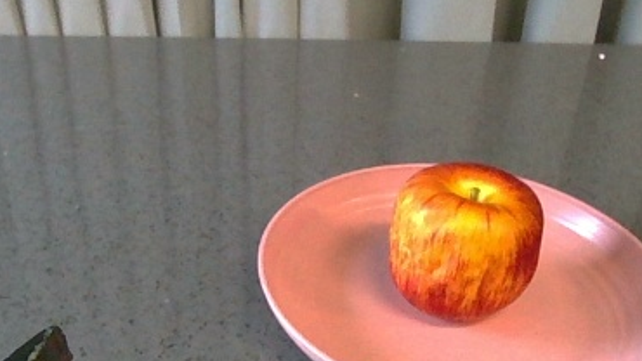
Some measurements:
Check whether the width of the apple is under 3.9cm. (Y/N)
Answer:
N
